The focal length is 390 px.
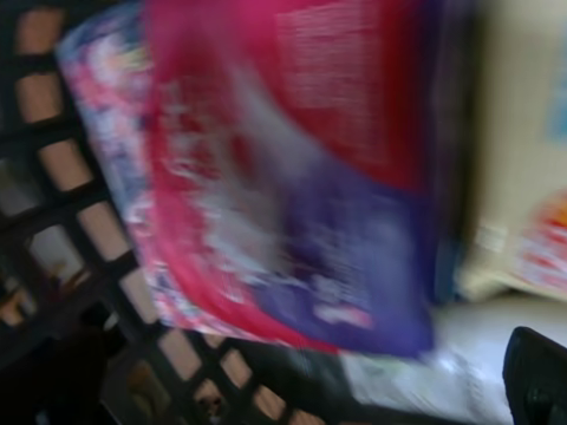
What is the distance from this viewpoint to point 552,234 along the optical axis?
0.11 metres

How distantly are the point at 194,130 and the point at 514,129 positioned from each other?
93 millimetres

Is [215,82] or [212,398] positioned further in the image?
[212,398]

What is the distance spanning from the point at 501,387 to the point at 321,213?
102 mm

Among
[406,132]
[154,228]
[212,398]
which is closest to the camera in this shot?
[406,132]

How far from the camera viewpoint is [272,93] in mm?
101

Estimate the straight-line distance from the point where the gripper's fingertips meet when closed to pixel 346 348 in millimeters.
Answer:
32

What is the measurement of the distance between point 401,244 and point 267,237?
0.04 m

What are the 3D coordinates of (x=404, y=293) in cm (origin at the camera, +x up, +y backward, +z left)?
(-2.2, -10.5, -3.4)

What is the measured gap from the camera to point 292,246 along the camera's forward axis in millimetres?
116

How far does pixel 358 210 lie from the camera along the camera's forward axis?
0.10m

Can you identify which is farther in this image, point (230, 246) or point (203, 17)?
point (230, 246)

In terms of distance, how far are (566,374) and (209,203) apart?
10.0cm

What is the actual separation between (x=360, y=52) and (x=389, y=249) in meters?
0.05

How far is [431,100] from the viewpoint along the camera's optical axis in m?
0.09

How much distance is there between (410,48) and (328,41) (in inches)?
0.74

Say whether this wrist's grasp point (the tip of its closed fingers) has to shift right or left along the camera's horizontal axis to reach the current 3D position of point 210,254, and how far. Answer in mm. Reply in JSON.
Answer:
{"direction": "left", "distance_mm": 27}

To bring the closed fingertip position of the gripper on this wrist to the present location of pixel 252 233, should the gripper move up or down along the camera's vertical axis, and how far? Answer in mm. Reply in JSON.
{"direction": "up", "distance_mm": 28}

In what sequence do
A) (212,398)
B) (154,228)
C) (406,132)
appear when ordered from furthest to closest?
1. (212,398)
2. (154,228)
3. (406,132)

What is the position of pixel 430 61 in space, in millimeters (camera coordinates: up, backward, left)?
(36, -91, -36)

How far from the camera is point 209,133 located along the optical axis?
0.11 m

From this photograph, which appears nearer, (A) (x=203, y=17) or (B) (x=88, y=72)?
(A) (x=203, y=17)

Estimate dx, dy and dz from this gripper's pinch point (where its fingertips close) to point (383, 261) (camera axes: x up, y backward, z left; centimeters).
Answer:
(2.1, -1.0, -2.5)

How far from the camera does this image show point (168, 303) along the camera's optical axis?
0.518ft

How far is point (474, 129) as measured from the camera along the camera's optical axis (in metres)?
0.11

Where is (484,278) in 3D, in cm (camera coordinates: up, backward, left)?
(-2.2, -12.8, -6.9)

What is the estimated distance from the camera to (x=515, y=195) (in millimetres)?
112
